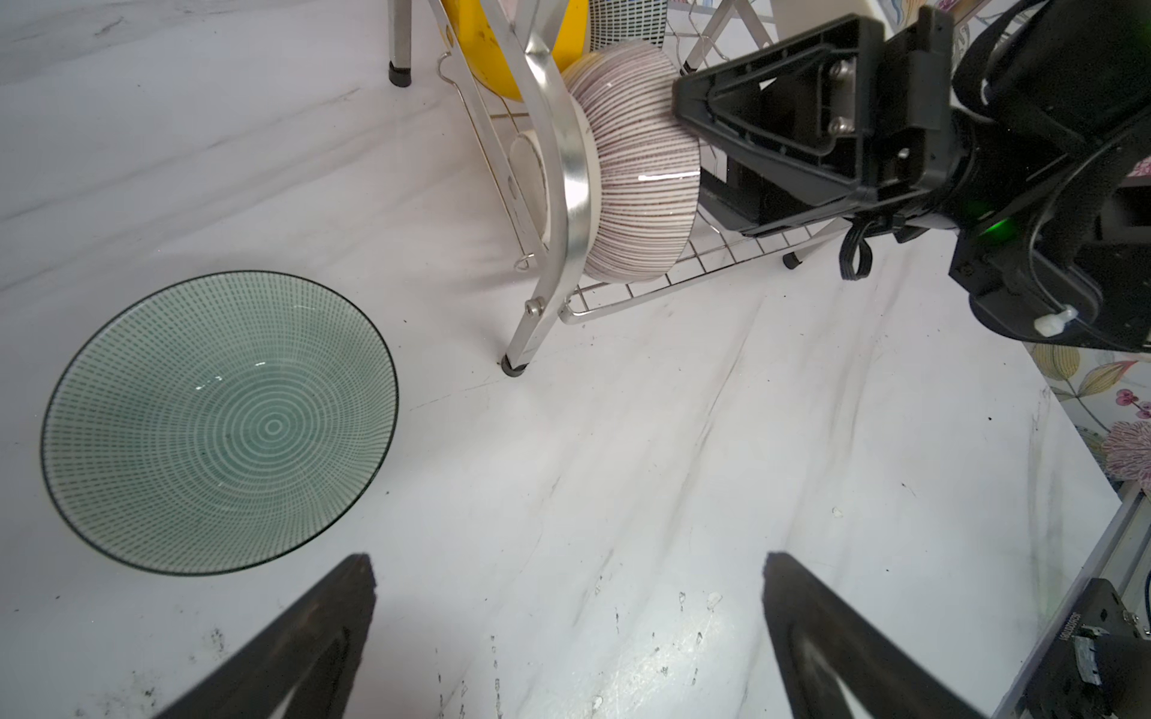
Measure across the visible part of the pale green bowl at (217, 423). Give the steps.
Real span ~ 11.1 cm
Opposite edges: (140, 300), (299, 546)
Span in pixels = sqrt((299 - 140)**2 + (546 - 300)**2) = 293 px
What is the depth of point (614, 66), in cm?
17.5
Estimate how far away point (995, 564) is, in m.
0.373
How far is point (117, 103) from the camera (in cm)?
23.5
